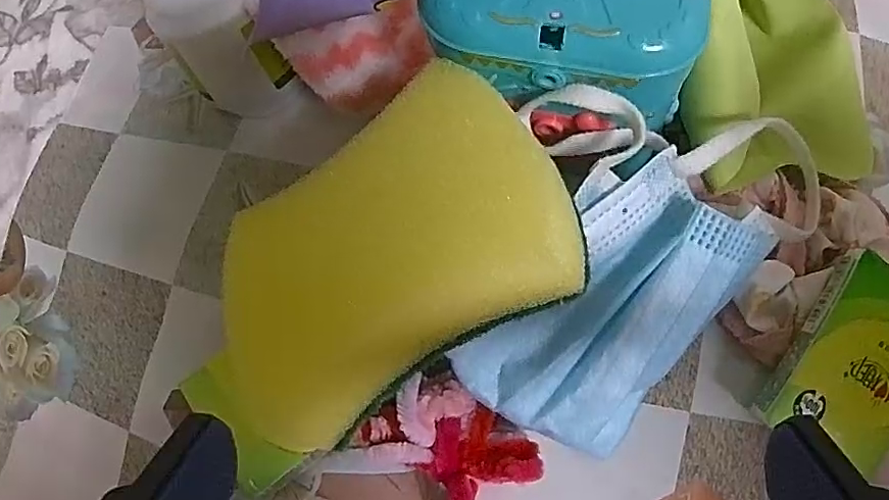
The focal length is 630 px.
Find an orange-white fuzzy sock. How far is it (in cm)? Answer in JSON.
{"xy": [355, 49], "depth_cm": 21.1}
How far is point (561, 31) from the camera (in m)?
0.15
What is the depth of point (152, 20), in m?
0.19
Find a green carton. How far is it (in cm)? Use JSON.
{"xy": [855, 345], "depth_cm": 16.9}
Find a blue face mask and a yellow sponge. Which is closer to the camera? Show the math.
Blue face mask: pixel (623, 295), depth ~ 17.2 cm
Yellow sponge: pixel (388, 254), depth ~ 14.9 cm
Depths: 14.9 < 17.2
Answer: yellow sponge
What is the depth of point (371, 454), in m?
0.20
